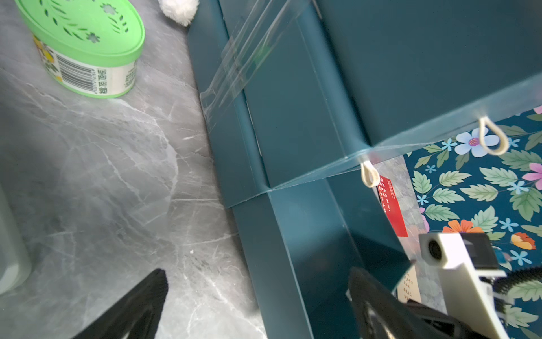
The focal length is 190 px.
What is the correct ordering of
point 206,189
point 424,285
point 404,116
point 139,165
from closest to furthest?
point 404,116
point 139,165
point 206,189
point 424,285

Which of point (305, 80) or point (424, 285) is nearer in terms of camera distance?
point (305, 80)

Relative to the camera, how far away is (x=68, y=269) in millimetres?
125

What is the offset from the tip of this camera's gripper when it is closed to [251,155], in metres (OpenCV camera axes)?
(-0.009, -0.062, 0.060)

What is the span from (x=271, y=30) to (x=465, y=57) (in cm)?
10.5

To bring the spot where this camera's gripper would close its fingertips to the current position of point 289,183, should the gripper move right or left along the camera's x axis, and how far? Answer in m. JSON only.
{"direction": "right", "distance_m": 0.019}

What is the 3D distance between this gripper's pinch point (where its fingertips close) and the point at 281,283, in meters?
0.065

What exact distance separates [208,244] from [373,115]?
167mm

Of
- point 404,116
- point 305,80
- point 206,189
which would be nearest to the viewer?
point 404,116

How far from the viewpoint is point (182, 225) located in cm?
17.4

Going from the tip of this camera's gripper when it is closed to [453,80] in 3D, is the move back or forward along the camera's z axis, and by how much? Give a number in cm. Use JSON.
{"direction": "back", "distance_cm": 2.5}

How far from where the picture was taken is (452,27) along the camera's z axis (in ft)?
0.225

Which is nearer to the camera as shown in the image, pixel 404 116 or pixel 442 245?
pixel 404 116

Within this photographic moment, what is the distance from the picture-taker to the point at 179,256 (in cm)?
16.5

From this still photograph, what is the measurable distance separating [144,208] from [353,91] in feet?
0.575

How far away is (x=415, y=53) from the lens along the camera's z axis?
77 millimetres

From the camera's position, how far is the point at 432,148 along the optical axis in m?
0.671

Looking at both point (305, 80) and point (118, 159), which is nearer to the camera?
point (305, 80)

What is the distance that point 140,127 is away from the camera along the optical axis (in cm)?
17.9

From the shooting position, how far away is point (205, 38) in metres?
0.197

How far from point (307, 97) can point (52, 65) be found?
0.604 feet

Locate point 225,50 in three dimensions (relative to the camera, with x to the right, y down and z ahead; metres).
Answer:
(-0.034, -0.104, 0.173)

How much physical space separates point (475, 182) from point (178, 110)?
833mm

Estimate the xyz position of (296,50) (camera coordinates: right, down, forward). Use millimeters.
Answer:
(21, -69, 116)

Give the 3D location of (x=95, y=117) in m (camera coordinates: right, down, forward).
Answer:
(-0.142, -0.043, 0.160)

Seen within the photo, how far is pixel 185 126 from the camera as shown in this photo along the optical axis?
206 mm

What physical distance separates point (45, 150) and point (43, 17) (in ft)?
0.267
